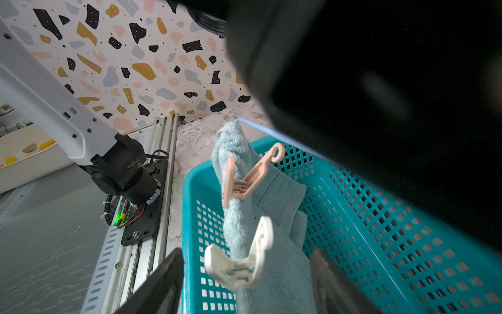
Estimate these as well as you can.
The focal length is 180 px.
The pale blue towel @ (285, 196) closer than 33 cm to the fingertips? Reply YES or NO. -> YES
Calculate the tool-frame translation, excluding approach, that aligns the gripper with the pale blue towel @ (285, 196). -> right by 6.3 cm / down by 10.7 cm
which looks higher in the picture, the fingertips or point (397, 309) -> the fingertips
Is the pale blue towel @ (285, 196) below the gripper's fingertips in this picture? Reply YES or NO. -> NO
